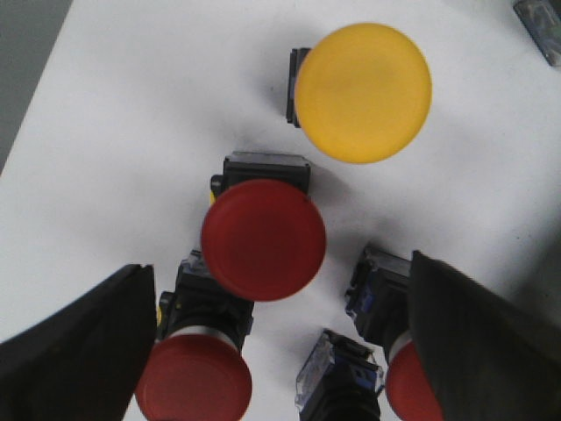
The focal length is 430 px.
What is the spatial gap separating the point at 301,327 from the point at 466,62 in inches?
5.88

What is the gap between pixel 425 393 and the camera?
0.143m

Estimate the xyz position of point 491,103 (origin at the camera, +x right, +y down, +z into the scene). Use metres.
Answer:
(0.095, -0.040, 0.197)

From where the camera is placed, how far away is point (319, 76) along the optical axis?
0.118 meters

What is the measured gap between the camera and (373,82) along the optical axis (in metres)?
0.118

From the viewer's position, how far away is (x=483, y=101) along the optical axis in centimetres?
19.6

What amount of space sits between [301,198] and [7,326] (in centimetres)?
17.9

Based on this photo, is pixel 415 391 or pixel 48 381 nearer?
pixel 48 381

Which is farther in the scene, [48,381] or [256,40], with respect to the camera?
[256,40]

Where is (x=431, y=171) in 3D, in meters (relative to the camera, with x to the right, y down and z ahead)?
(0.071, -0.009, 0.204)

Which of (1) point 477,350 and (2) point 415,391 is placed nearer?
(1) point 477,350

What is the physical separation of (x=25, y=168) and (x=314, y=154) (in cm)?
13.2

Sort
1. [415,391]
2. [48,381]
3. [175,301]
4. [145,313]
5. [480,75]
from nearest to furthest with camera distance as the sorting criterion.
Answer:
[48,381] → [145,313] → [415,391] → [175,301] → [480,75]

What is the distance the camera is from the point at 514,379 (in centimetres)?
7.3

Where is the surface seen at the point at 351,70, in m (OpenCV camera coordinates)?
(0.019, -0.033, 0.117)

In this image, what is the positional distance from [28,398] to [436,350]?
8.2 cm

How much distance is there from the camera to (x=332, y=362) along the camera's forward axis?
0.657ft

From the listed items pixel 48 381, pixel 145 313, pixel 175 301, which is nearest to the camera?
pixel 48 381

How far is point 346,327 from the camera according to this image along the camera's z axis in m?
0.223

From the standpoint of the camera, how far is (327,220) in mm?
208

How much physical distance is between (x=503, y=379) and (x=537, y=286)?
0.171 m

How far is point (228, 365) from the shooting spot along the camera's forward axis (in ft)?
0.456

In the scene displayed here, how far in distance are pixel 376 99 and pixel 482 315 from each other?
0.062 metres
